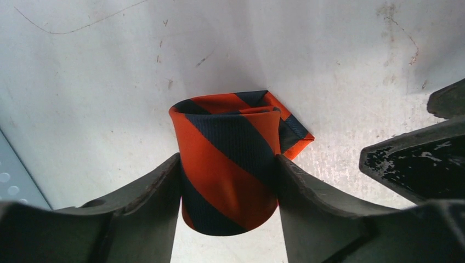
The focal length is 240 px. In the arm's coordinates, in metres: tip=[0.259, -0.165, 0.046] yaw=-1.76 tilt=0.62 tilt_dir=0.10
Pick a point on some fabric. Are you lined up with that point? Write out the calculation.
Fabric: at (236, 128)
Going straight down, the gripper lands at: (230, 159)
Gap right in the picture: about 0.010 m
Gap up in the picture: about 0.031 m
Picture right, in the arm's axes = (cos(yaw), sin(yaw)) = (cos(-1.76), sin(-1.76)) = (-0.188, -0.982)
Picture up, in the arm's axes = (-sin(yaw), cos(yaw)) = (0.982, -0.188)
Move = gap right * picture right + gap up * picture up = 0.010 * (-0.188, -0.982) + 0.031 * (0.982, -0.188) = (0.029, -0.016) m
New position = tip + move = (0.259, -0.165) + (0.029, -0.016) = (0.288, -0.181) m
Distance to move = sqrt(0.029^2 + (-0.016)^2) = 0.033 m
Lined up (within 0.02 m)? 0.033 >= 0.02, so no
